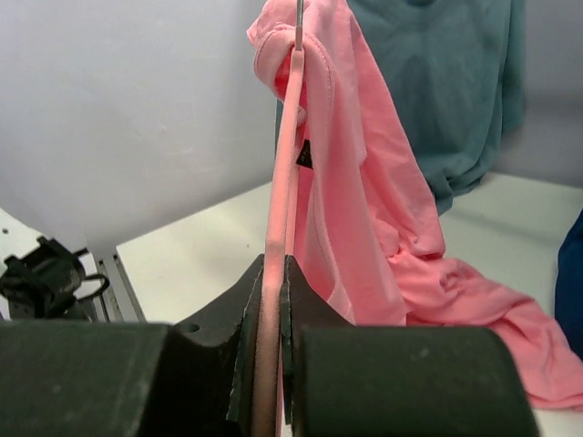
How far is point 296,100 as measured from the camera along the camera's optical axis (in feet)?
0.545

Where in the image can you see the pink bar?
(283, 182)

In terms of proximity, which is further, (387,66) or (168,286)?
(168,286)

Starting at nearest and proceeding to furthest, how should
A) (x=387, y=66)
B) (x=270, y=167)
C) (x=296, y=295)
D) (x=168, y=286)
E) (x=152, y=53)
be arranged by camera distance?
(x=296, y=295)
(x=387, y=66)
(x=168, y=286)
(x=152, y=53)
(x=270, y=167)

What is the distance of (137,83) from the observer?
0.736m

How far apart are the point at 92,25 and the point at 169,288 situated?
0.517 metres

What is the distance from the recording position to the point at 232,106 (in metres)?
0.862

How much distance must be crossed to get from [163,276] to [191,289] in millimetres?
88

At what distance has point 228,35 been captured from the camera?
806 millimetres

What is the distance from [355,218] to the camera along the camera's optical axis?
0.803 ft

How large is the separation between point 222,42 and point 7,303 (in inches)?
25.90

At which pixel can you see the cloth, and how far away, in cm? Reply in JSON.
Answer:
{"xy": [355, 182], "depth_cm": 23.8}

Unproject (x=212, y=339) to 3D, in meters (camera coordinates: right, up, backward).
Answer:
(-0.014, -0.021, -0.064)

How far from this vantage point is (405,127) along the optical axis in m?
0.610

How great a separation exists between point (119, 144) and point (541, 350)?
78.8 centimetres

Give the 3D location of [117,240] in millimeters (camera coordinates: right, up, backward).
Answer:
(-400, -39, -813)

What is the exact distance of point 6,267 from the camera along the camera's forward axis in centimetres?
41.1

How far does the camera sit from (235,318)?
0.083m

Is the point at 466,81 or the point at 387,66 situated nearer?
the point at 387,66
